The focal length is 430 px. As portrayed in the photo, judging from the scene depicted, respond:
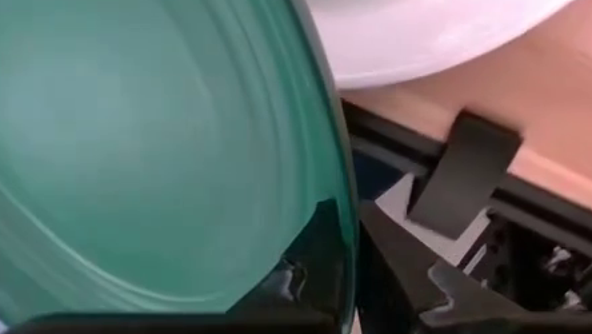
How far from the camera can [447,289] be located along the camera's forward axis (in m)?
0.063

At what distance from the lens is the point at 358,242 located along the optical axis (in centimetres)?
8.8

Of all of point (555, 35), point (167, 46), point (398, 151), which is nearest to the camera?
point (167, 46)

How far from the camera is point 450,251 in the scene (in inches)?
8.01

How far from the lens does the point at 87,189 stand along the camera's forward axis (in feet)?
0.505

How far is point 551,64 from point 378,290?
12.2 centimetres

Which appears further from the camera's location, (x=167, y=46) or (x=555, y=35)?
(x=555, y=35)

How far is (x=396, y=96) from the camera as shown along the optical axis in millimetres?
176

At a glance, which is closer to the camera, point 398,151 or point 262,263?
point 262,263

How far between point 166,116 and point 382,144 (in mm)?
91

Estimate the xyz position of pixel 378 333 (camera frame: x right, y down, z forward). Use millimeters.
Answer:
(15, 30, 79)

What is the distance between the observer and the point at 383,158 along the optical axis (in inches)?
7.19

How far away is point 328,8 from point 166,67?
2.85 inches

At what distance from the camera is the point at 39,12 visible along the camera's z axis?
12.9 centimetres

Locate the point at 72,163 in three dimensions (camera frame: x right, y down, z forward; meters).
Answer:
(-0.077, -0.001, 0.151)

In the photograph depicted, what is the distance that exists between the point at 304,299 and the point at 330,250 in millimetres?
17

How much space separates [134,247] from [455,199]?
130 mm

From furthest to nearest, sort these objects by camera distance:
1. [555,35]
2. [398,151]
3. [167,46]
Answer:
[398,151]
[555,35]
[167,46]

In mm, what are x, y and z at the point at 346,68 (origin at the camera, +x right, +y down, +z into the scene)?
(19, -37, 163)

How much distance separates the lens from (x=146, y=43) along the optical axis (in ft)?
0.399

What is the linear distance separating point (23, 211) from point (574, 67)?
21.0 centimetres

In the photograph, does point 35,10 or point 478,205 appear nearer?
point 35,10

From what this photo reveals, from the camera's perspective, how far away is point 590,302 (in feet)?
0.644
